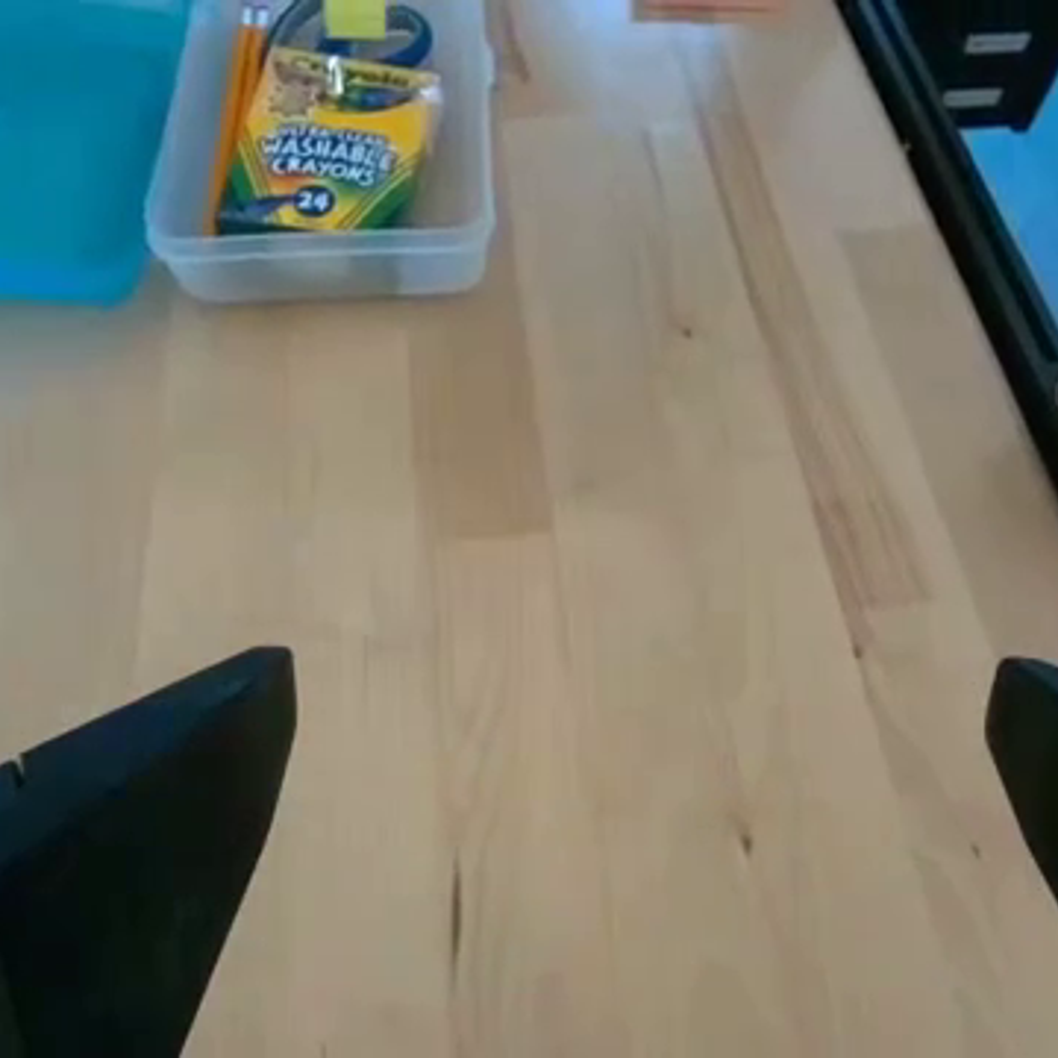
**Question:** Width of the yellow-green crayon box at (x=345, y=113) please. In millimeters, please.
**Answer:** 72 mm

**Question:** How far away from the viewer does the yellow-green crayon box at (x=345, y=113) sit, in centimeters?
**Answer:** 38.6 cm

